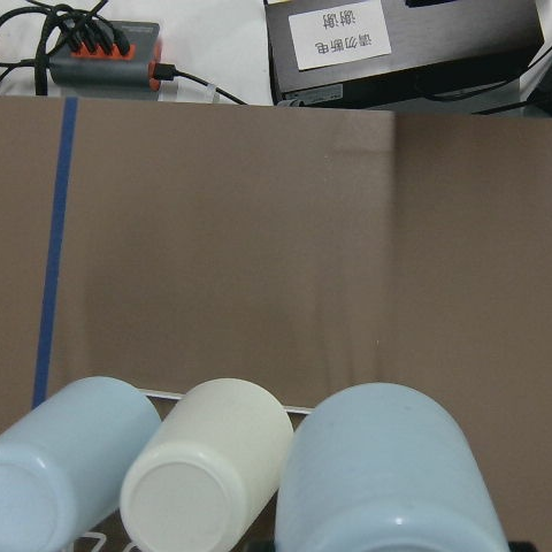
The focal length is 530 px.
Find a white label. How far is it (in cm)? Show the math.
Pixel: (346, 33)
Edge pixels: (293, 43), (386, 25)
Span in pixels = sqrt((386 - 293)^2 + (43 - 25)^2) = 95 px
Actual span: about 8.0 cm
Distance = focal length * actual span / span in pixels = 530 * 8.0 / 95 = 44.6 cm
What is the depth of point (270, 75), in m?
0.514
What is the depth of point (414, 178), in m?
0.404
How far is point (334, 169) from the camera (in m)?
0.405
